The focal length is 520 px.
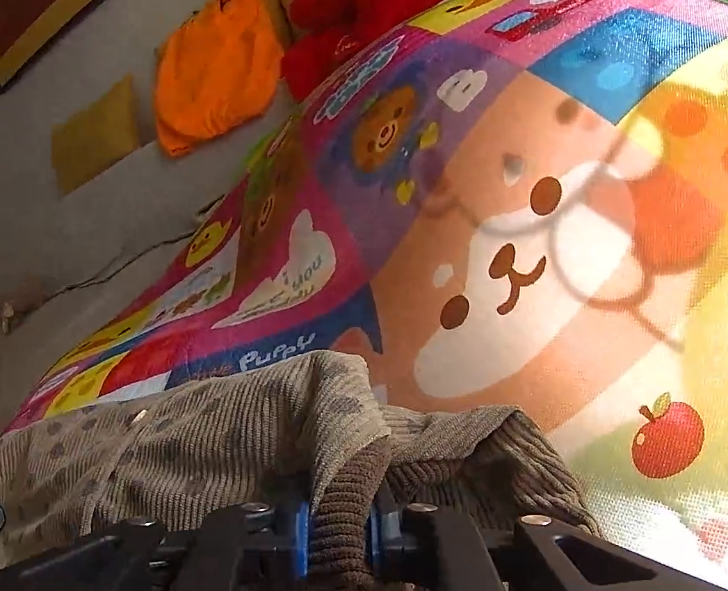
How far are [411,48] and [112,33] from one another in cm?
123.2

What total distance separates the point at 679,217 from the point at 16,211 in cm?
211.3

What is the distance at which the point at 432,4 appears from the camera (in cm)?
72.9

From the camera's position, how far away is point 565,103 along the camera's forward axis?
10.38 inches

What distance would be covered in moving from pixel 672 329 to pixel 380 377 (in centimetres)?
16.9

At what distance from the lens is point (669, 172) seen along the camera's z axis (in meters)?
0.20

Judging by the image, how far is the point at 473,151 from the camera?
0.32m

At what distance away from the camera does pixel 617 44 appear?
0.835ft

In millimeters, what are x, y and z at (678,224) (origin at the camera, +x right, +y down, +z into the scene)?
(131, -33, 187)

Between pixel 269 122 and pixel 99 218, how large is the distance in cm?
63.2

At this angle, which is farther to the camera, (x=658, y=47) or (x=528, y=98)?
(x=528, y=98)

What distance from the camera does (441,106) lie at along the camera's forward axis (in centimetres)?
36.0

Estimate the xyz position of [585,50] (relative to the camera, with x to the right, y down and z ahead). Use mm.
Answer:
(135, -153, 272)

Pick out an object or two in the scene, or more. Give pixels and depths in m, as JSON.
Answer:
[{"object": "orange cushion", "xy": [219, 78], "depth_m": 1.076}]

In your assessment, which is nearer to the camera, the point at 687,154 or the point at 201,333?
the point at 687,154

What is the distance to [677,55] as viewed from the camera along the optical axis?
0.22 m

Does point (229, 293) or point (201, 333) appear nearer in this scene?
point (201, 333)

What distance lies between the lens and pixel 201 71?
43.24 inches
